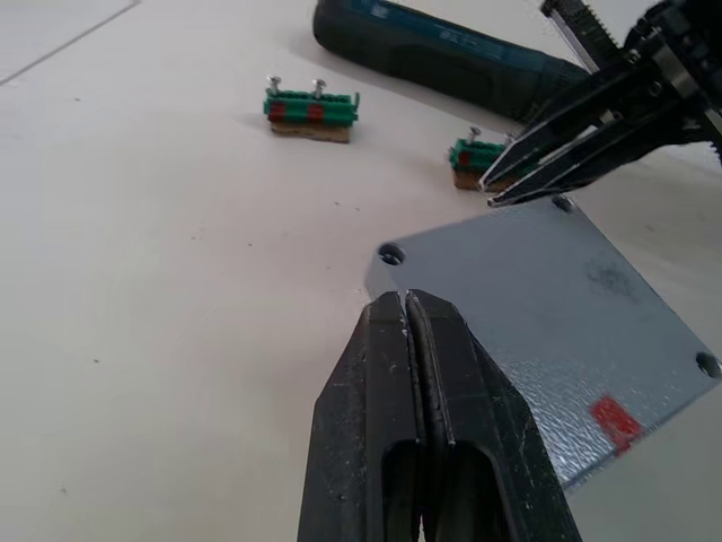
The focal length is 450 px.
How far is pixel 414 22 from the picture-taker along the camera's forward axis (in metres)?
0.25

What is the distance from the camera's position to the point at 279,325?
16.4 cm

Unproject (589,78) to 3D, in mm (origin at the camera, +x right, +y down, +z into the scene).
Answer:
(82, -69, 160)

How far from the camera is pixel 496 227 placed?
0.14 metres

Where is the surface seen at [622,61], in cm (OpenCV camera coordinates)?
(9.4, -7.5, 16.0)

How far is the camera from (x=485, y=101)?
10.43 inches

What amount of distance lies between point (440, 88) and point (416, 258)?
0.18 meters

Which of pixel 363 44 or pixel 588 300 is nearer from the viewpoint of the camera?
pixel 588 300

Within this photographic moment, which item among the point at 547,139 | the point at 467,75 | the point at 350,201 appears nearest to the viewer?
the point at 547,139

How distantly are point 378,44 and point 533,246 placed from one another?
177 millimetres

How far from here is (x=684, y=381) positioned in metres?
0.12

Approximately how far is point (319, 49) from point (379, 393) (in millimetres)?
266

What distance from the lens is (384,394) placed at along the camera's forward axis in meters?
0.06

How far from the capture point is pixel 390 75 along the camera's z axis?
27.1 cm

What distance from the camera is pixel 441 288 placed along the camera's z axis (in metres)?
0.12

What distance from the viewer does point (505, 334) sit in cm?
11.5

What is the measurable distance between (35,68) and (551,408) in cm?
27.4

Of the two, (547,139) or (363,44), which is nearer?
(547,139)

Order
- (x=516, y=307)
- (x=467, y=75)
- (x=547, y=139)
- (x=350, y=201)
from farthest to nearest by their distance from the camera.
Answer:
(x=467, y=75)
(x=350, y=201)
(x=547, y=139)
(x=516, y=307)

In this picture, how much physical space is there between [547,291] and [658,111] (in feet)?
0.28

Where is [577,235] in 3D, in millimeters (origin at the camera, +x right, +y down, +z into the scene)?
(68, -10, 140)

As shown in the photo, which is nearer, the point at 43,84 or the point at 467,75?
the point at 43,84

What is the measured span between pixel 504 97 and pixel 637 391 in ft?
0.64
